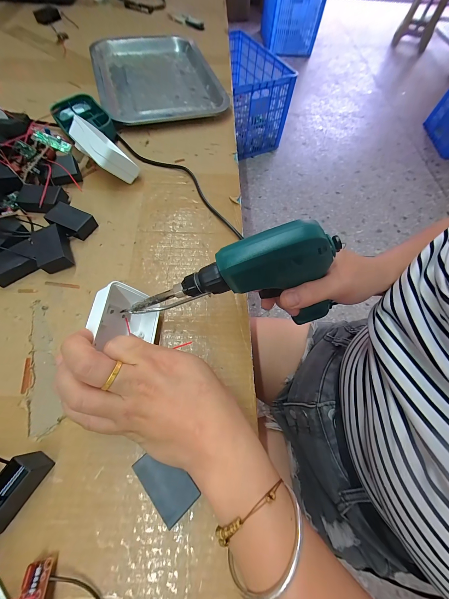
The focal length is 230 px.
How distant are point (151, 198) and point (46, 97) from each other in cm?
32.8

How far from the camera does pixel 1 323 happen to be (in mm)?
232

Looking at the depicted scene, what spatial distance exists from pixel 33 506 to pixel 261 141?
198.2cm

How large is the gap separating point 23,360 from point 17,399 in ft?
0.111

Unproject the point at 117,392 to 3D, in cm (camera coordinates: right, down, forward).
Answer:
(-6.9, 6.0, 15.2)

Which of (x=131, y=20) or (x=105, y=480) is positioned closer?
(x=105, y=480)

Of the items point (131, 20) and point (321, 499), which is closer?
point (321, 499)

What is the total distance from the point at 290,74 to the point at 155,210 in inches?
67.75

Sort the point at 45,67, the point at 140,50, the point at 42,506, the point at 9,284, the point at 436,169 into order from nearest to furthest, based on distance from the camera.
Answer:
the point at 42,506 → the point at 9,284 → the point at 45,67 → the point at 140,50 → the point at 436,169

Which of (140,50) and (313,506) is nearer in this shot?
(313,506)

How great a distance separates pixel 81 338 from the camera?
0.519ft

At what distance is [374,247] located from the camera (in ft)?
4.428

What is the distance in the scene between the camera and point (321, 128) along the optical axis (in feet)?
6.491

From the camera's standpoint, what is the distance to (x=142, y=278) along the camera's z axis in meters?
0.261

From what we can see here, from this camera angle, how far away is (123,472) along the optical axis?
0.601ft

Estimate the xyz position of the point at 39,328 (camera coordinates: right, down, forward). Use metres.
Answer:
(-0.184, 0.029, 0.232)

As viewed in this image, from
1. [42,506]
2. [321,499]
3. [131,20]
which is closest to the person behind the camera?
[42,506]

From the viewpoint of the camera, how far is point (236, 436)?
0.156 m

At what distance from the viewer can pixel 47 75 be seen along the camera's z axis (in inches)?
17.72

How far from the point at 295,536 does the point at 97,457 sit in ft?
0.499

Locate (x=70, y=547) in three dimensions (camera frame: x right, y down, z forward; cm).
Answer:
(-10.8, 17.3, 16.3)

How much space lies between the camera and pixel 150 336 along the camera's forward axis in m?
0.226

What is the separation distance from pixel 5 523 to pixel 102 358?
142 mm
